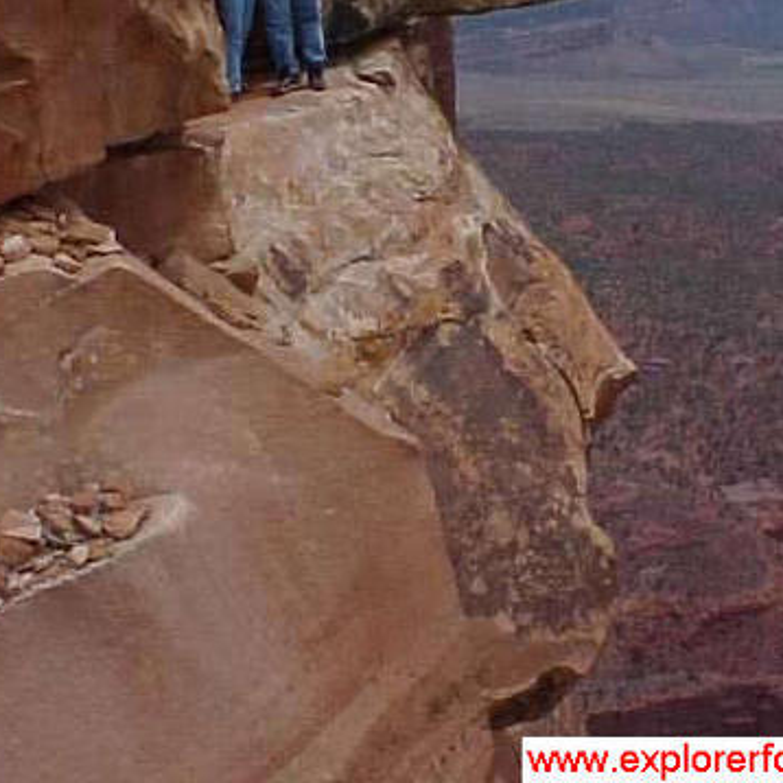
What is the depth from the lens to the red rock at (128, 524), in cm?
725.0
